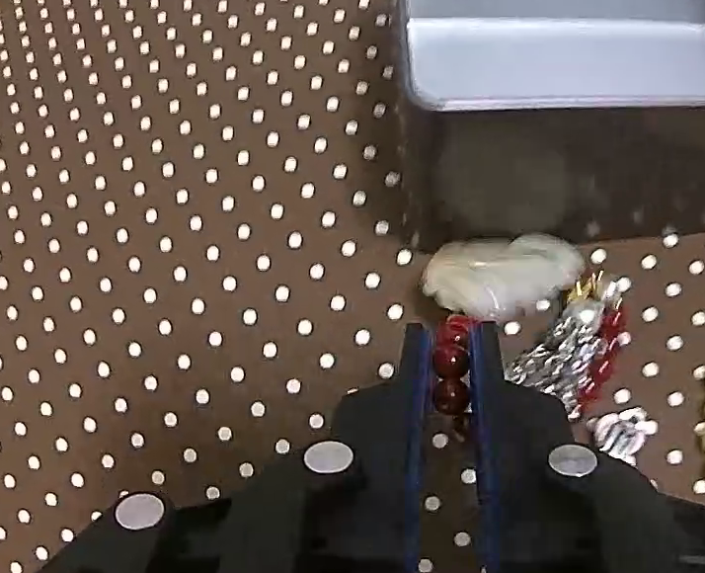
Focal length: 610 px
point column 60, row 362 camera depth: 17.5 centimeters
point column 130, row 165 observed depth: 20.2 centimeters
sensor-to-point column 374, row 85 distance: 20.5 centimeters
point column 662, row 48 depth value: 19.4 centimeters
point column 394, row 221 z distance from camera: 18.4 centimeters
